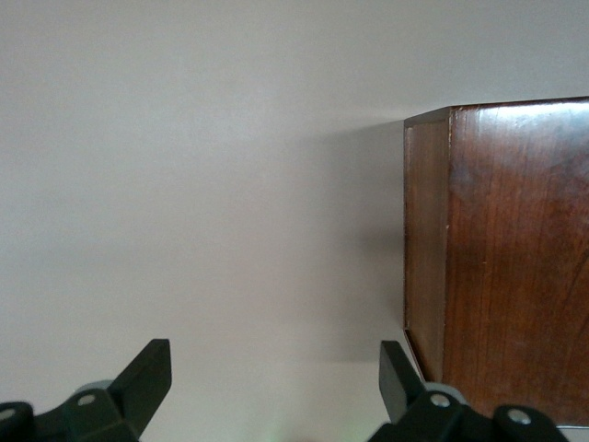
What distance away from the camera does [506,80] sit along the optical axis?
19.80 inches

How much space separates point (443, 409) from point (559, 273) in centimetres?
32.6

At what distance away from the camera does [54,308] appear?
65.2 centimetres

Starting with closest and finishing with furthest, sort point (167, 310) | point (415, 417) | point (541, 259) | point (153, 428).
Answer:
point (415, 417), point (541, 259), point (167, 310), point (153, 428)

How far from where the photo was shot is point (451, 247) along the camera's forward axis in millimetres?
352

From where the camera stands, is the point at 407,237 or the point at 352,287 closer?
the point at 407,237

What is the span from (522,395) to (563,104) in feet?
0.978

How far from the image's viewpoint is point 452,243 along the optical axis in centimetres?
35.1

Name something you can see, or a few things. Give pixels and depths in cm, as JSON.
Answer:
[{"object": "box", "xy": [506, 249], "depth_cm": 34.7}]

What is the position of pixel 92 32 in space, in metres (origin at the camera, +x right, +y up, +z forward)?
(-0.312, 0.293, 0.539)

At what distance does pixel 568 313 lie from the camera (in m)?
0.356

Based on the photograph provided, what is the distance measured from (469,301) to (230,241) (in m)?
0.372

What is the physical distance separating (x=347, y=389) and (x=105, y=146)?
586 millimetres

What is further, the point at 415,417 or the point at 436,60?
the point at 436,60

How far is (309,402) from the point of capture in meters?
0.651

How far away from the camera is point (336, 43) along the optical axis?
0.512 meters

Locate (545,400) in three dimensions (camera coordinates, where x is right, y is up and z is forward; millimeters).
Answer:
(266, -188, 380)

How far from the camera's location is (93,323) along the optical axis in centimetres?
65.2
